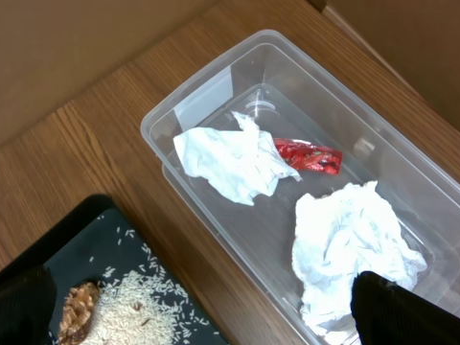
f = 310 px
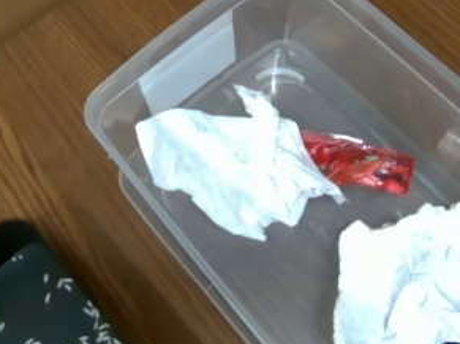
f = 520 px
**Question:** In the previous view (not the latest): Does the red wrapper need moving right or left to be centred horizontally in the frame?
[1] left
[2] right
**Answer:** 1

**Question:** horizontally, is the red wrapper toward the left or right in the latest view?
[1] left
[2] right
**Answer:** 2

